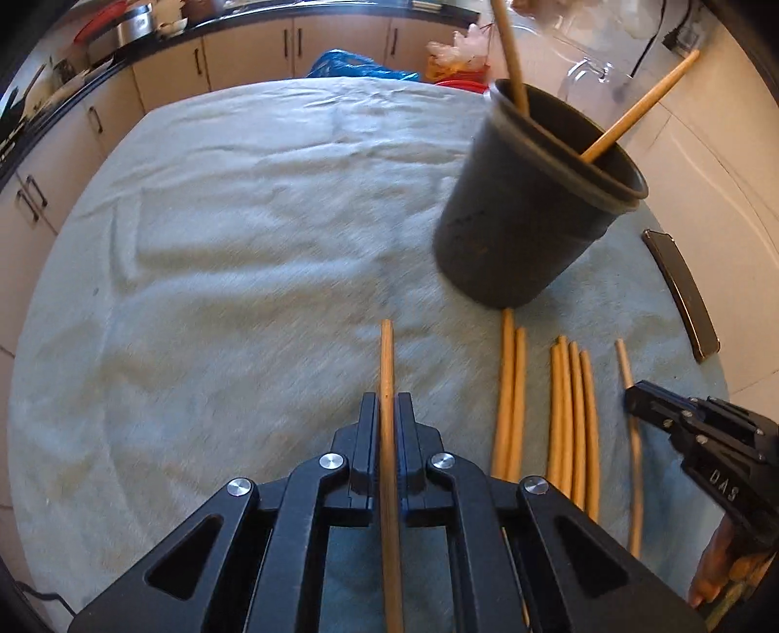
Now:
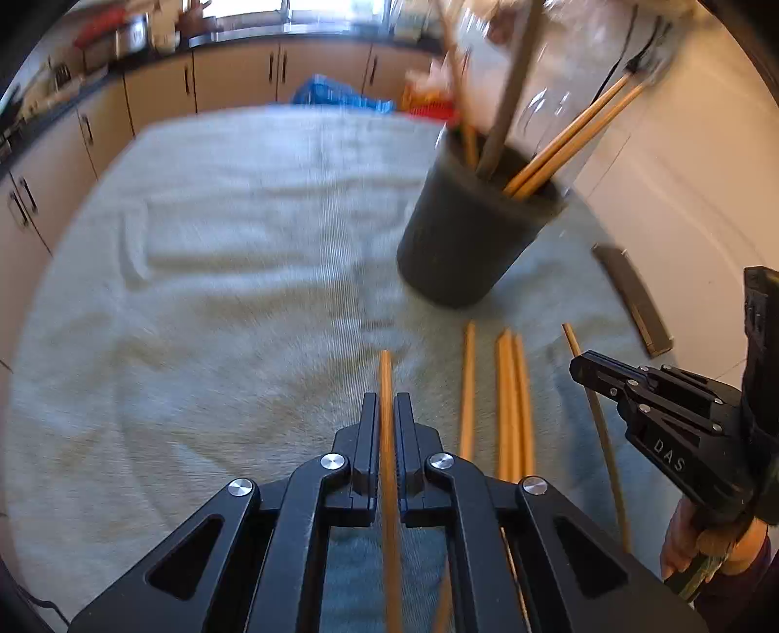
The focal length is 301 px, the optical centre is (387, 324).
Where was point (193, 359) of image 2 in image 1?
[185, 379]
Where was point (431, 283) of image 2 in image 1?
[476, 279]
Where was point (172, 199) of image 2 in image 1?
[168, 185]
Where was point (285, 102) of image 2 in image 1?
[301, 77]
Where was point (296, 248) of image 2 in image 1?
[307, 235]
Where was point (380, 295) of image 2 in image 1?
[413, 295]
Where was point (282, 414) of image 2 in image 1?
[290, 449]
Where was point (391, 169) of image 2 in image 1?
[421, 140]
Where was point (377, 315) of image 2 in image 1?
[408, 321]
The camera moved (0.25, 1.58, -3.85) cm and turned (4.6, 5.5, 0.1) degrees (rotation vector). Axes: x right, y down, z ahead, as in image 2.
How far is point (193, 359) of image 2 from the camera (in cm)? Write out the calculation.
Match in image 1: (185, 379)
Lens distortion: too large to triangulate
Estimated depth: about 14.7 cm
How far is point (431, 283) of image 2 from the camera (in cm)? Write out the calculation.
Match in image 1: (476, 279)
Lens distortion: small
Corrected for the turn = (476, 279) rotated by (-4.6, -5.5, -0.1) degrees = (445, 304)
Disparity in y = 304 - 283 = 21 px
Pixels from centre = 304 - 324 = -20 px
Depth = (focal length * move down - pixels from centre * move ahead) / disparity = (301 * 1.58 - (-20) * (-3.85)) / 21 = (475.58 - 77) / 21 = 398.58 / 21 = 19.0 cm
